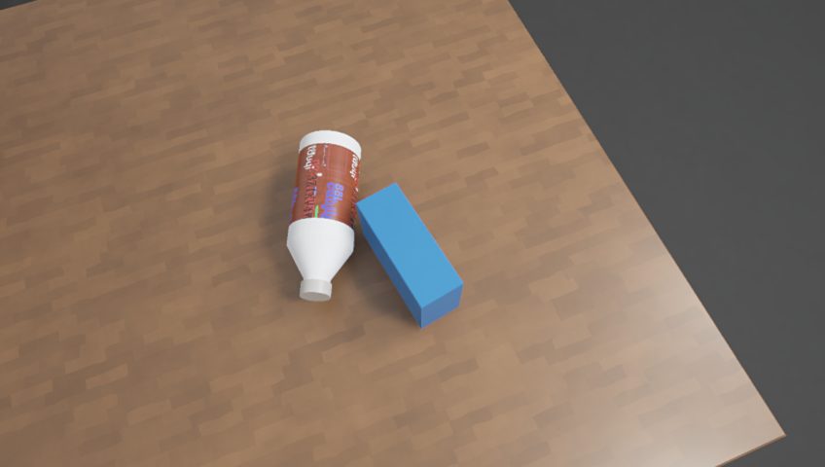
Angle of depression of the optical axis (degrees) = 66
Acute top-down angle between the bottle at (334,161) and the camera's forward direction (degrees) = 4
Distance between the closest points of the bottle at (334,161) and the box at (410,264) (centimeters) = 0.5
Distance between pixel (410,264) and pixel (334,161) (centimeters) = 14.0
